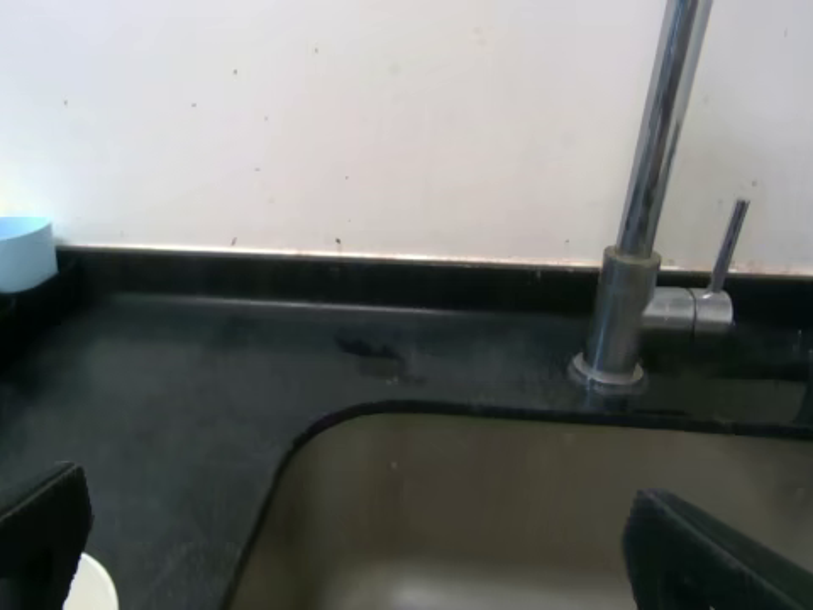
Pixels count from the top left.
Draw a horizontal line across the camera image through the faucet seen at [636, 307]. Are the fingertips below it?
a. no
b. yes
b
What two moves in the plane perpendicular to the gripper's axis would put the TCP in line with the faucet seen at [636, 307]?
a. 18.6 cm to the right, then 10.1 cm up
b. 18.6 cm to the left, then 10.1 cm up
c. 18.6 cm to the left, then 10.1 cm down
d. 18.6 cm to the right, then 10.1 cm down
d
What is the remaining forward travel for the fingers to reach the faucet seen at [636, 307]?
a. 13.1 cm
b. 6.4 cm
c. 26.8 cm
c
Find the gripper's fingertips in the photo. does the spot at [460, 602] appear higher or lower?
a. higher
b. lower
b
